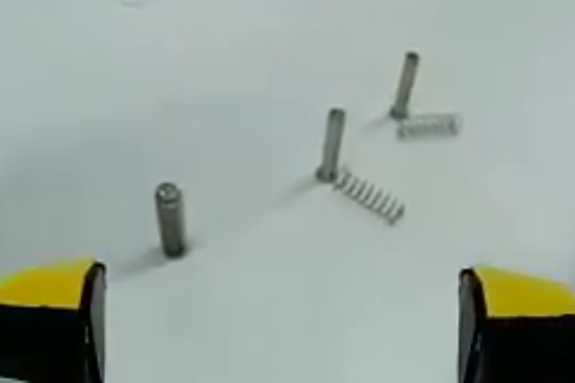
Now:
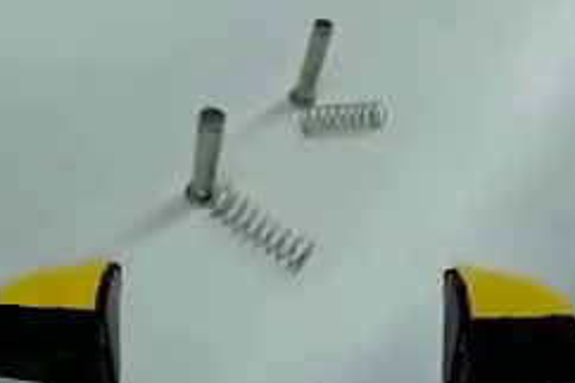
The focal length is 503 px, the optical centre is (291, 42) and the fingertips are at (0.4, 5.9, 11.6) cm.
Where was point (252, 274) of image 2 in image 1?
[361, 227]
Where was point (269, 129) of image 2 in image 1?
[374, 133]
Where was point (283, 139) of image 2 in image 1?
[385, 140]
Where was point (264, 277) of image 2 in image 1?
[370, 229]
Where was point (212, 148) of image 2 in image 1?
[336, 140]
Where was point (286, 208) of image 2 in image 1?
[387, 184]
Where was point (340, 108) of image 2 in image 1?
[427, 119]
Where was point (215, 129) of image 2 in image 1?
[338, 125]
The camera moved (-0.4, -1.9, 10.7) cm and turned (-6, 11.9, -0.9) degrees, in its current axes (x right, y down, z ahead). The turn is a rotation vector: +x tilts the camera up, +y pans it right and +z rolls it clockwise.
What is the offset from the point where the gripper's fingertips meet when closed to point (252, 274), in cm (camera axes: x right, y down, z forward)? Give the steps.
Match in image 1: (361, 227)
Lens distortion: noticeable, but triangulation still works here
Corrected for the turn = (361, 227) rotated by (6, -11.9, 0.9) degrees = (253, 168)
Parallax in y = 168 - 274 = -106 px
Pixels from centre = 168 - 42 = 126 px
Depth = (focal length · move down - pixels from centre · move ahead) / parallax = (503 · (-1.9) - 126 · 10.7) / (-106) = (-955.7 - 1348.2) / (-106) = -2303.9 / (-106) = 21.7 cm
Right of the camera ≈ -1.8 cm
Down from the camera ≈ 10.8 cm
From the fingertips = (right, down, depth) - fingertips = (-1.8, 10.8, 21.7) - (0.4, 5.9, 11.6) = (-2.2, 4.9, 10.1) cm
Between the fingers? no
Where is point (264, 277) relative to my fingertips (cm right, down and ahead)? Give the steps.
Match in image 1: (370, 229)
Lens distortion: noticeable, but triangulation still works here
Corrected for the turn = (370, 229) rotated by (6, -11.9, 0.9) degrees = (262, 170)
Parallax in y = 170 - 277 = -107 px
Pixels from centre = 170 - 42 = 128 px
Depth = (focal length · move down - pixels from centre · move ahead) / parallax = (503 · (-1.9) - 128 · 10.7) / (-107) = (-955.7 - 1369.6) / (-107) = -2325.3 / (-107) = 21.7 cm
Right of the camera ≈ -1.3 cm
Down from the camera ≈ 10.9 cm
From the fingertips = (right, down, depth) - fingertips = (-1.3, 10.9, 21.7) - (0.4, 5.9, 11.6) = (-1.7, 5.0, 10.1) cm
Between the fingers? no
